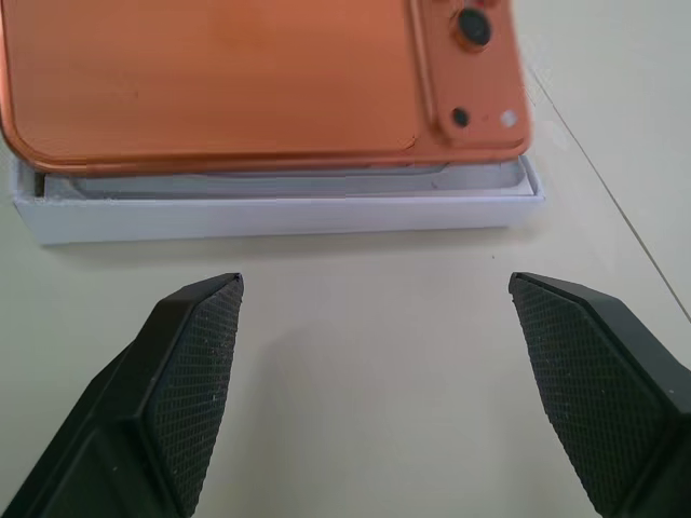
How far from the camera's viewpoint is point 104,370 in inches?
2.41

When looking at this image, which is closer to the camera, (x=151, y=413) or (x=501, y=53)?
(x=151, y=413)

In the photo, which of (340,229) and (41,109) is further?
(340,229)

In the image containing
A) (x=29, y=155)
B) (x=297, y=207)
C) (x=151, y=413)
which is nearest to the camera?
(x=151, y=413)

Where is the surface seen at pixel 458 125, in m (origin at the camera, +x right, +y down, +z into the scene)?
(0.041, -0.047, 0.148)

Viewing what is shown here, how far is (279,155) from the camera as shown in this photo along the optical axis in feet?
0.403

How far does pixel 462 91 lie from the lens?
0.498 ft

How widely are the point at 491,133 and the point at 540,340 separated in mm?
91

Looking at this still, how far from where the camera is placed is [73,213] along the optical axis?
0.398 ft

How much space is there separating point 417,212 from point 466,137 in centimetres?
3.3

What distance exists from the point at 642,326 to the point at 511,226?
140 mm

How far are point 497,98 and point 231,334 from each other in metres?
0.128

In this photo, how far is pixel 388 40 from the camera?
0.484 ft

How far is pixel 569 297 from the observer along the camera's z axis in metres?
0.078

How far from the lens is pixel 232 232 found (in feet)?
0.485

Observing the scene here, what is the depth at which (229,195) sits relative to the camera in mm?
138

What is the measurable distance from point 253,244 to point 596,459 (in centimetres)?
11.7

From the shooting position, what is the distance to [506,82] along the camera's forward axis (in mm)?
159

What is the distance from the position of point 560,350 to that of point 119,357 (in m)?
0.076

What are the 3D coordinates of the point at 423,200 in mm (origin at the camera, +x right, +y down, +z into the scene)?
(32, -22, 161)

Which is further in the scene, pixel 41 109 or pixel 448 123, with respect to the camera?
pixel 448 123

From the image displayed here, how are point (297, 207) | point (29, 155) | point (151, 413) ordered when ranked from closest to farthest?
point (151, 413) → point (29, 155) → point (297, 207)

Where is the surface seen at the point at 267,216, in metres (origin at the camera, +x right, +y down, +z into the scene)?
(-0.024, -0.014, 0.142)
